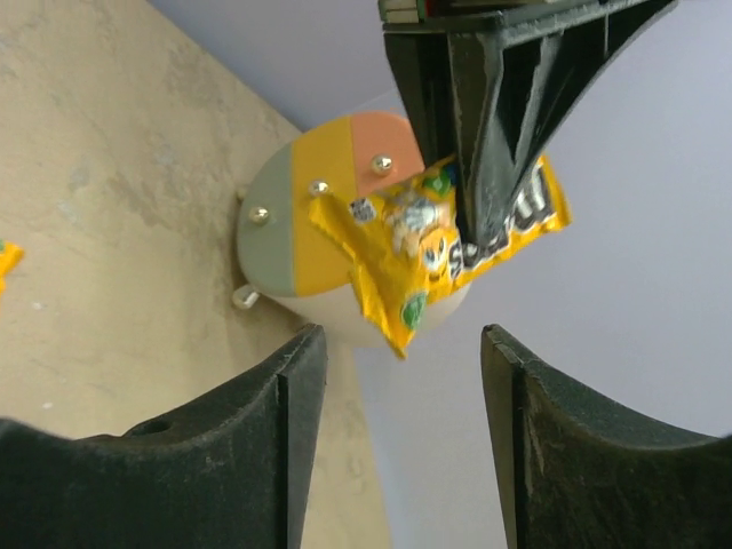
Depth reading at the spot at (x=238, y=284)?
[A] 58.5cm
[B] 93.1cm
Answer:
A
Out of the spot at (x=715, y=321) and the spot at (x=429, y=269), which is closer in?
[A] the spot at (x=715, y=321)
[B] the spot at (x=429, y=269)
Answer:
B
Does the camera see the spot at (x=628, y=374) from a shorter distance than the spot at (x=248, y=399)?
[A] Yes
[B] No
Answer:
B
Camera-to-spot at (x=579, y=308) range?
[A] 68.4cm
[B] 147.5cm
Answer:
A
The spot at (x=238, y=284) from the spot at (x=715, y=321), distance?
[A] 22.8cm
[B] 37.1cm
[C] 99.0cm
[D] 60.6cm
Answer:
D
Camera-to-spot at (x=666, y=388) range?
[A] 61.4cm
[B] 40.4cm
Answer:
A
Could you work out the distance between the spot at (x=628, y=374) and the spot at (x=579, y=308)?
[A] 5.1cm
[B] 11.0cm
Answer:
B
